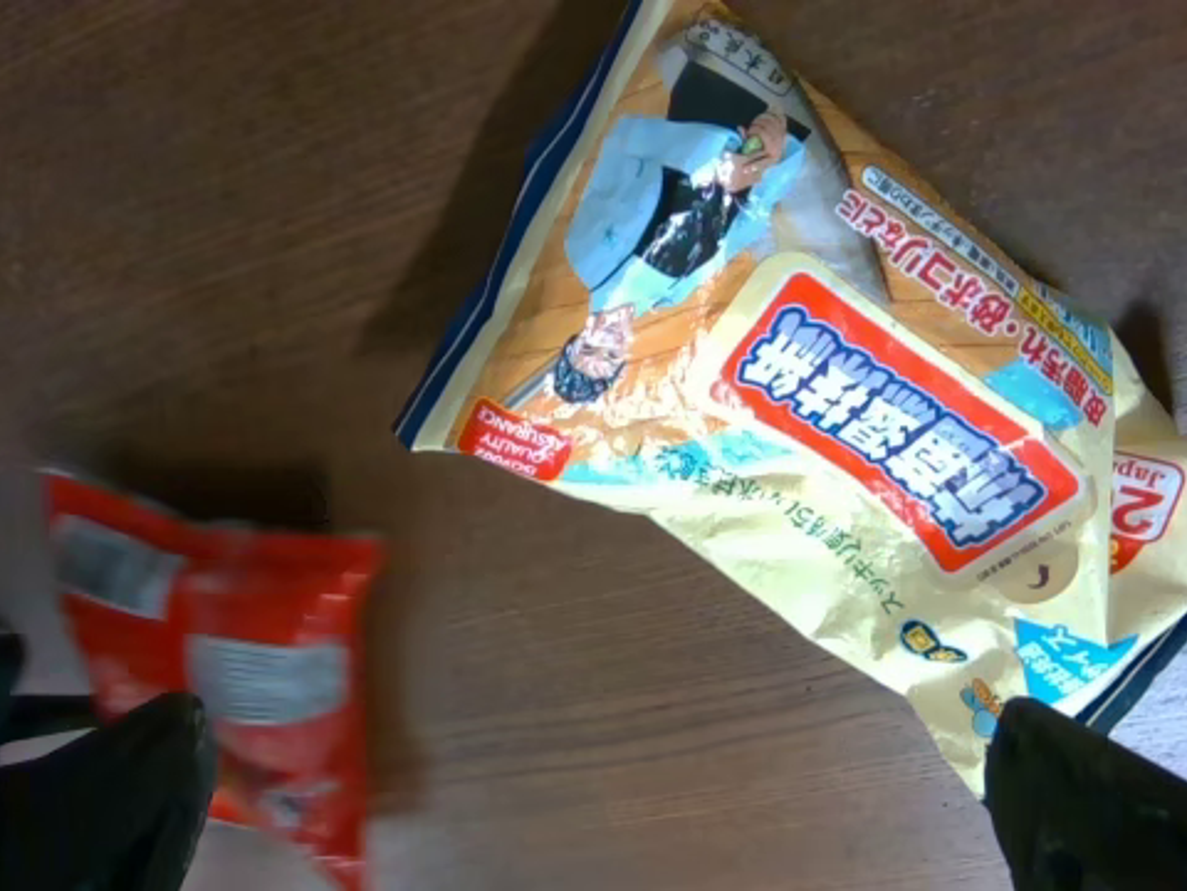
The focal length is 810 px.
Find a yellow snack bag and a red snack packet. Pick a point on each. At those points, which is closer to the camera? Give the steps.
Yellow snack bag: at (755, 355), depth: about 18.5 cm
Red snack packet: at (211, 607), depth: about 23.9 cm
Compare the depths: 18.5 < 23.9
Closer: yellow snack bag
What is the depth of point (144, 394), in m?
0.26
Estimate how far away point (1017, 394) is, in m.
0.18
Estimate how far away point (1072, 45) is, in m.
0.20
